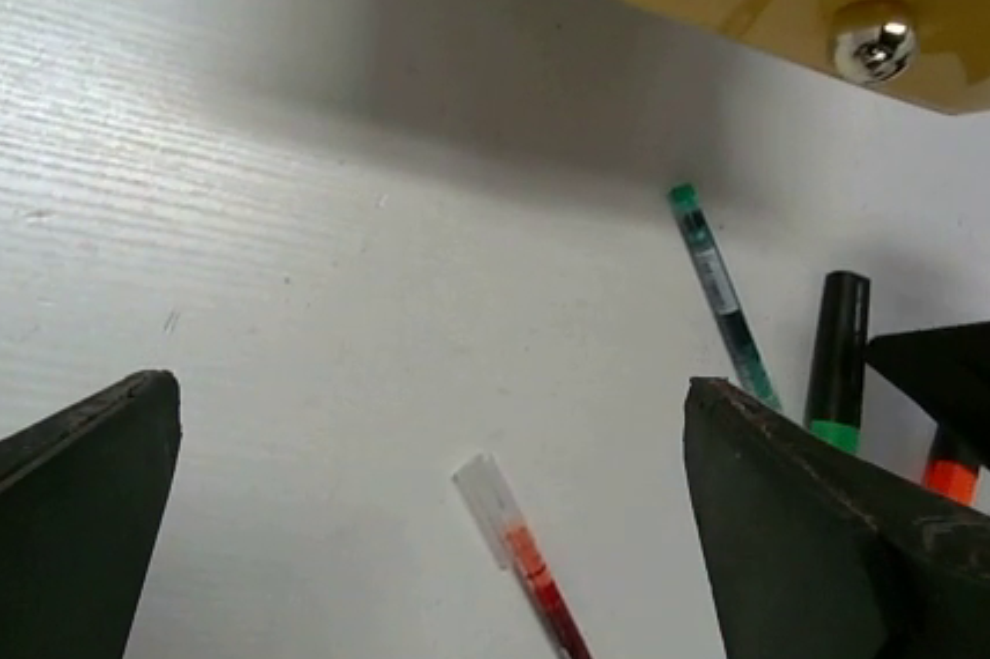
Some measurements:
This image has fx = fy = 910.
**If the gripper were to line up with the thin red pen seen at [551, 609], would it shift left or right?**
Confirmed: right.

**What side-to-side motion aligns the claw with the orange-ended highlighter seen at [944, 465]?**
Approximately 25.7 cm right.

**How far should I advance the hand so its fingertips are level with the orange-ended highlighter seen at [944, 465]?**
Looks like 14.8 cm.

**Along the approach axis, how far is the thin red pen seen at [551, 609] ahead of the jaws?**
Something like 4.3 cm.

